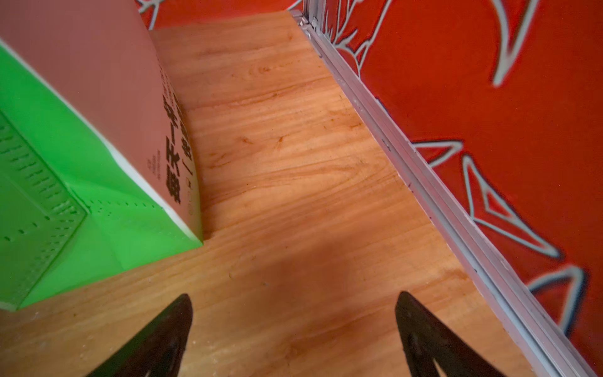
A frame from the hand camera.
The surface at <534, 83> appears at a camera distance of 7 in.
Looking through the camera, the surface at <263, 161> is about 9 in away.
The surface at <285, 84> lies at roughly 11 in from the camera.
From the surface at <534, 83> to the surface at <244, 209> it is 10 in.
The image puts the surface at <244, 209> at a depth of 8 in.
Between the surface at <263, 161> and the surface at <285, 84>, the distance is 5 in.
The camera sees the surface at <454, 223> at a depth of 9 in.
